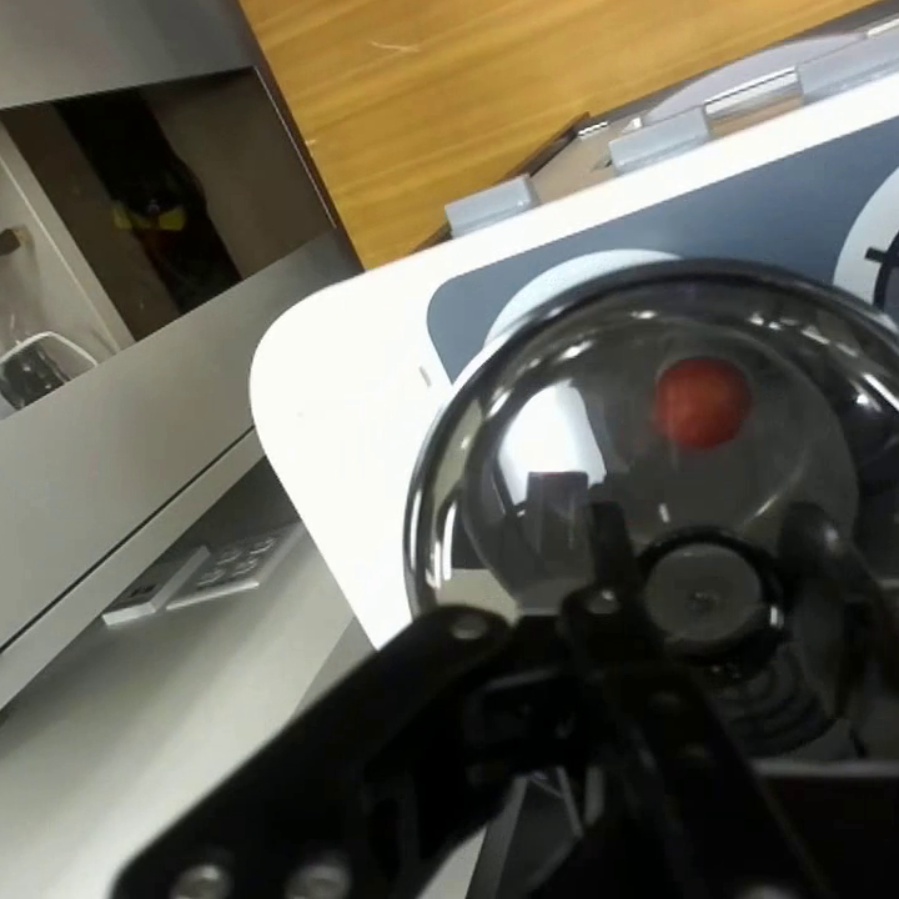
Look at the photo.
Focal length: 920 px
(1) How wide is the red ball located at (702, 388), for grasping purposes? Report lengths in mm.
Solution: about 18 mm
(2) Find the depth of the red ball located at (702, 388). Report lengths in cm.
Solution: about 17.8 cm
